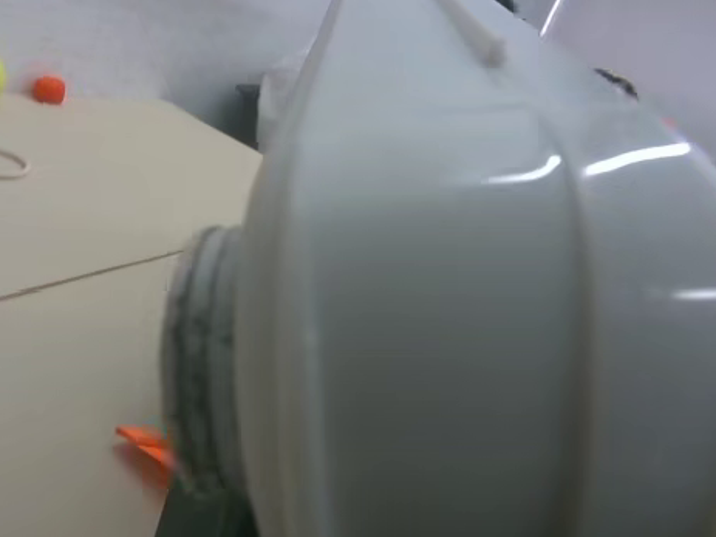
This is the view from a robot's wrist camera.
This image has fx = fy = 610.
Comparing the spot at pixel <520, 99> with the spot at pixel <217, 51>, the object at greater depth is the spot at pixel <217, 51>.
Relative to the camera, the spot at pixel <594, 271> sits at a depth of 4.7 cm.
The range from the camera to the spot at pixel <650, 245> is 4.9 cm.
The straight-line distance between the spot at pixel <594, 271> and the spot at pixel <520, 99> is 2.5 cm.
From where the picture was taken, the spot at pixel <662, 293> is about 4.7 cm away.
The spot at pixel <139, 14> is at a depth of 84.3 cm.
